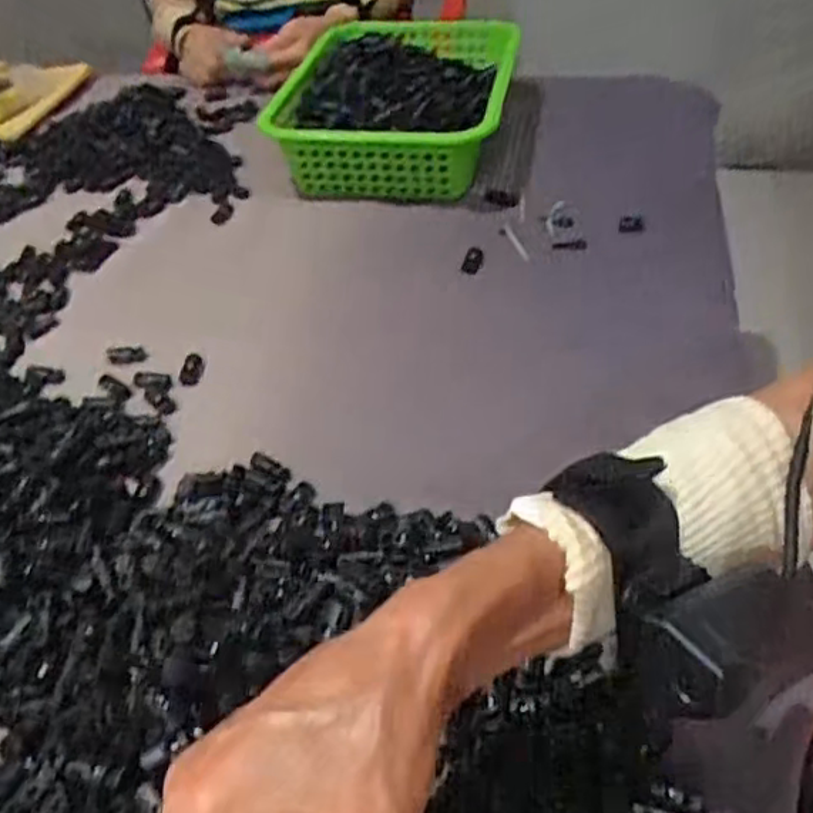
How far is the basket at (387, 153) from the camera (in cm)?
84.5
